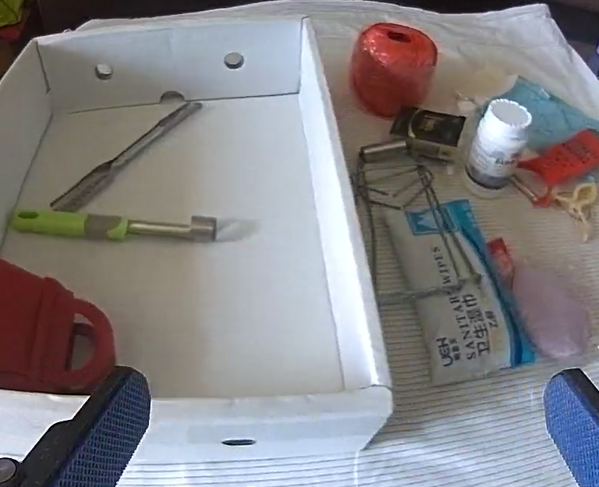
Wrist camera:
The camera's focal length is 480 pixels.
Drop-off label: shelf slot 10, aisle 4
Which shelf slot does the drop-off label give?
The label gives shelf slot 10.
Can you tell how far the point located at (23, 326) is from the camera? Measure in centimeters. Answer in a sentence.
The depth is 29.2 cm.
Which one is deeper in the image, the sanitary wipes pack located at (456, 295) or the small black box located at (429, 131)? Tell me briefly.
the small black box
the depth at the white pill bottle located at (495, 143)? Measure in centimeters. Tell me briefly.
Looks like 40.4 cm.
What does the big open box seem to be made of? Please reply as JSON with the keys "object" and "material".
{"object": "open box", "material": "cardboard"}
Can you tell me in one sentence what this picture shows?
An open white box holding a few items sits on a pale striped cloth, with an assortment of small household things laid out beside it.
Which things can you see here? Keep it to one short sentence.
I can see a white box, a green-handled tool, a metal tool, a red object with a handle, a roll of red twine, a white bottle, a wire stand and a pack of wipes.
